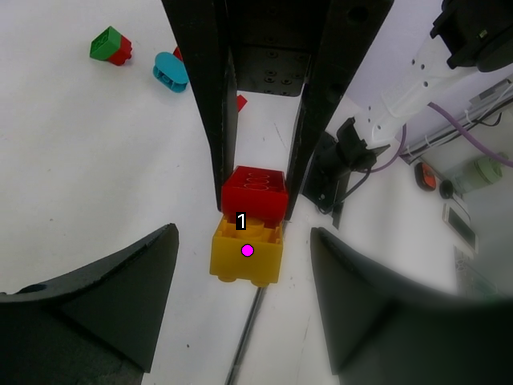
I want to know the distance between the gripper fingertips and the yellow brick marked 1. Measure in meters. 0.014 meters
